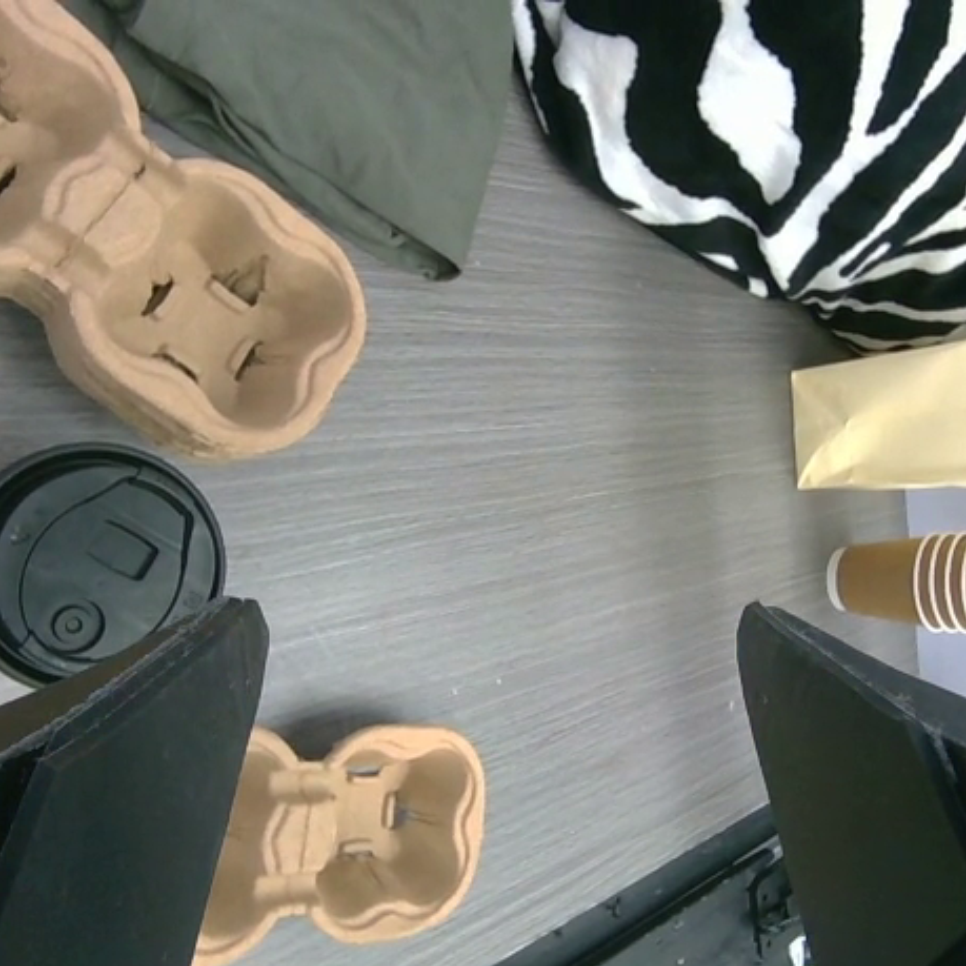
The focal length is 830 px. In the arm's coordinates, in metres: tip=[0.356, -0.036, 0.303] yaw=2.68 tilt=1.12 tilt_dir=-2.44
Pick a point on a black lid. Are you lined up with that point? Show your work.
Black lid: pixel (87, 546)
Where the gripper would land if it went straight down: (93, 598)
Error right in the picture ≈ -0.026 m
Error up in the picture ≈ 0.019 m
Picture right, in the arm's axes = (cos(yaw), sin(yaw)) = (cos(2.68), sin(2.68)) = (-0.895, 0.445)
Picture up, in the arm's axes = (-sin(yaw), cos(yaw)) = (-0.445, -0.895)
Move = error right × picture right + error up × picture up = -0.026 × (-0.895, 0.445) + 0.019 × (-0.445, -0.895) = (0.015, -0.029) m
Target = tip + move = (0.356, -0.036) + (0.015, -0.029) = (0.371, -0.065) m
Length of the move = √(0.015² + (-0.029)²) = 0.033 m
Lined up (within 0.02 m)? 0.033 ≥ 0.02, so no
